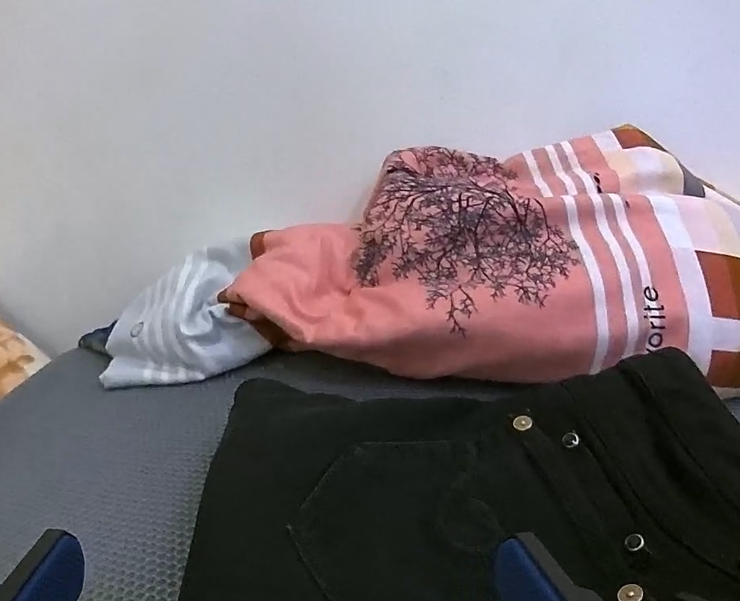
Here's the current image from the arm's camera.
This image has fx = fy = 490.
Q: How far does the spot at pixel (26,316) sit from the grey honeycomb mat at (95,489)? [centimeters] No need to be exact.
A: about 43 cm
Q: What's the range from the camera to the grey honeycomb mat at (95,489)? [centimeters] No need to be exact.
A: about 24 cm
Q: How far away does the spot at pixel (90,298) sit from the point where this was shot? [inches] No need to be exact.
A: about 21 in
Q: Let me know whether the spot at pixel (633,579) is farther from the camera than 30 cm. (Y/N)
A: N
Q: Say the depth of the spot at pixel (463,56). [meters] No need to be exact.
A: about 0.44 m
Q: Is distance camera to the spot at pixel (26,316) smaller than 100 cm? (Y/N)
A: Y
